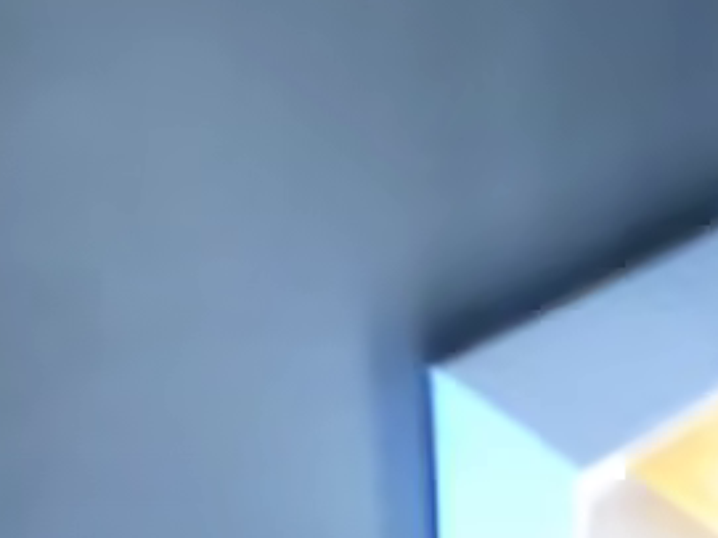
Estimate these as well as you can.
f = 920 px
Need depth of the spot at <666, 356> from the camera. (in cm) Approximately 22 centimeters
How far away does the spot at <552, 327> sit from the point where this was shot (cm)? Approximately 24 centimeters
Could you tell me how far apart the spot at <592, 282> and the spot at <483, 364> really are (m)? Approximately 0.05 meters
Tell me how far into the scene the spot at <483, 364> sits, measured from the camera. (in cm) Approximately 22 centimeters
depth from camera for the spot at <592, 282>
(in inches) Approximately 10 inches
